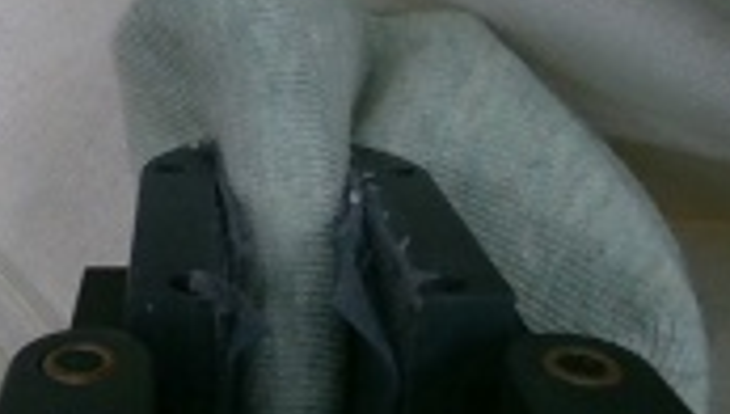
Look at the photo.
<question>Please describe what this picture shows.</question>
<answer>The picture shows a dark two-jawed gripper with a fold of pale grey-green ribbed fabric between its jaws, against a pale background.</answer>
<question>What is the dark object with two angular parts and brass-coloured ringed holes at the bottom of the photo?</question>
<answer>It is a robotic gripper with two jaws.</answer>
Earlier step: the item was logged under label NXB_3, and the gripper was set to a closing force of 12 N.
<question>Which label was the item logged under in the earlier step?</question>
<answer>Label NXB_3.</answer>
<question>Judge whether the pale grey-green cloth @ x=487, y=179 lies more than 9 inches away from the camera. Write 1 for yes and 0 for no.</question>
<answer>0</answer>
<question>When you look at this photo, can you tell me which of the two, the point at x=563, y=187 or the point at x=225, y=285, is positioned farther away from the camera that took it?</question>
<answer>The point at x=563, y=187</answer>
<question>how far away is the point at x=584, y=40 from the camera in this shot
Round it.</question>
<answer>3 inches</answer>
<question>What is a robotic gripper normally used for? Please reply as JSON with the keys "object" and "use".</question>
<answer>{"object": "robotic gripper", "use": "grasping and holding objects"}</answer>
